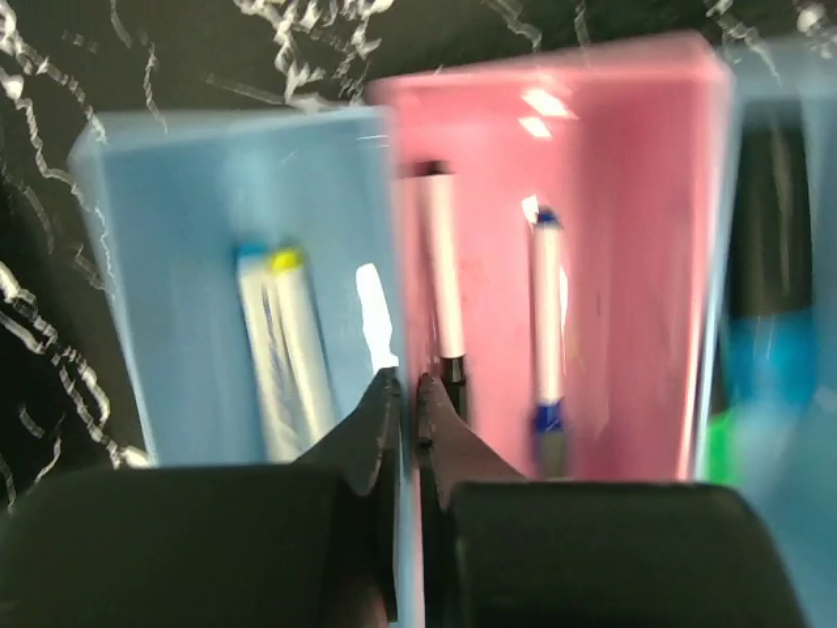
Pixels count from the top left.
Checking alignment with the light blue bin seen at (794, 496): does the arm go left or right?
right
